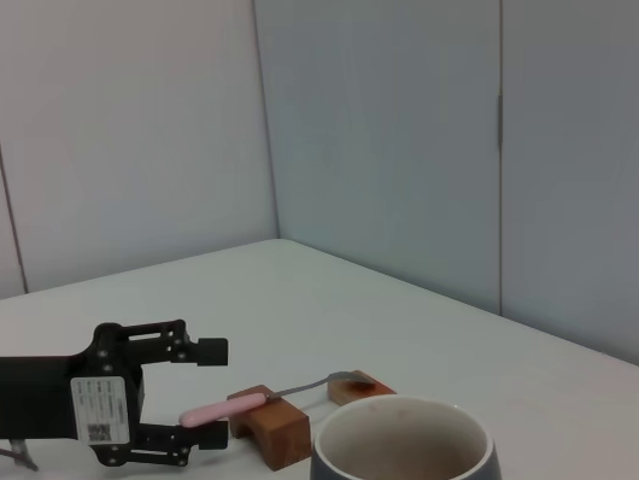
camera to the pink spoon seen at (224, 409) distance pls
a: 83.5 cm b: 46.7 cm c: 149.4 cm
b
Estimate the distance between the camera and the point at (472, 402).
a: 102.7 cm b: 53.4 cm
b
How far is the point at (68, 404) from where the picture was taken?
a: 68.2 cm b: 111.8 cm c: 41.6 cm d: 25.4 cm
c
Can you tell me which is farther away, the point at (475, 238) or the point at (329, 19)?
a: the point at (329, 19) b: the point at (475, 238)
a
